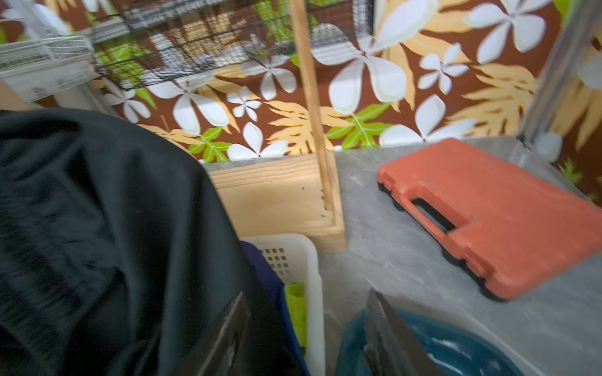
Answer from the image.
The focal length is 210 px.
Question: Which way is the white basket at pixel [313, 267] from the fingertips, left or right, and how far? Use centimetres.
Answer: right: 1.0 centimetres

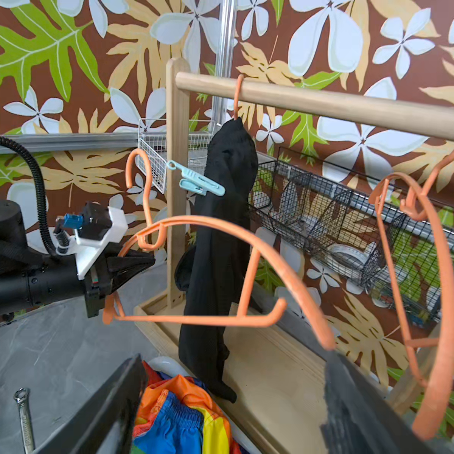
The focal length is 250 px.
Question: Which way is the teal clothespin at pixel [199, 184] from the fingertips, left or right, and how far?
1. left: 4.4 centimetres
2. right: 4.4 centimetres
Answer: 1

